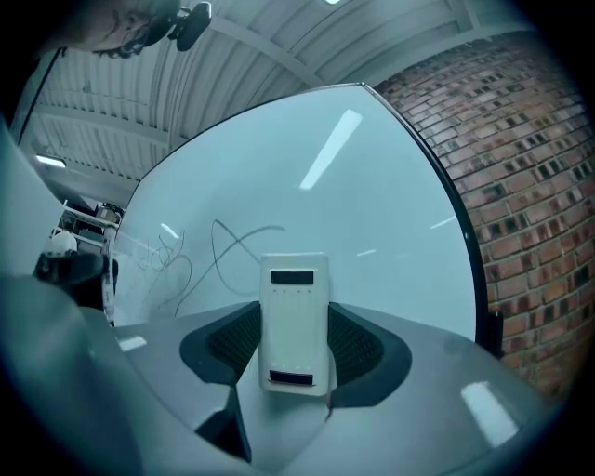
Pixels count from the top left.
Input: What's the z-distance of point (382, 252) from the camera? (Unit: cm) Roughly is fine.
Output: I'd say 12 cm.
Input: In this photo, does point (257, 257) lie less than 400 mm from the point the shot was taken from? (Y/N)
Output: Y
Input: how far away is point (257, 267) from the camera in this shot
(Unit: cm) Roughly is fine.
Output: The camera is 15 cm from point (257, 267).
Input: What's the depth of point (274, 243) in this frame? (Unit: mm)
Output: 152 mm from the camera.
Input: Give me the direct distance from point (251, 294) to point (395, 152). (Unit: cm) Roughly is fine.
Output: approx 26 cm
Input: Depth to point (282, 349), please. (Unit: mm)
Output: About 83 mm from the camera.
